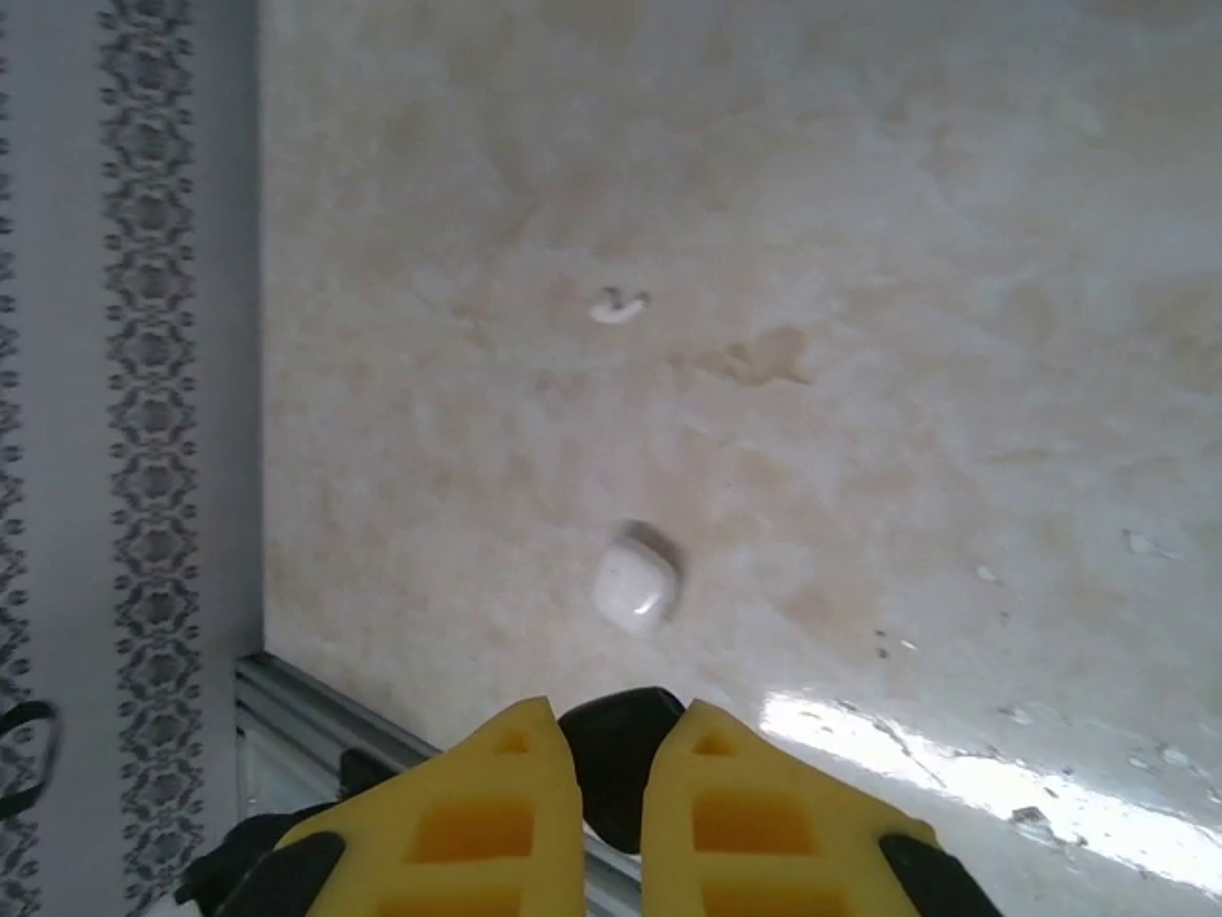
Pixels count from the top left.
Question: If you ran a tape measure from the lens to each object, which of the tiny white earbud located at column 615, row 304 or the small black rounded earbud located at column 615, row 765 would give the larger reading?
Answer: the tiny white earbud

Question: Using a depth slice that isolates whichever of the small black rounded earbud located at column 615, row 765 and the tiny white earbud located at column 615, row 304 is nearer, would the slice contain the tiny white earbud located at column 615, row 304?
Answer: no

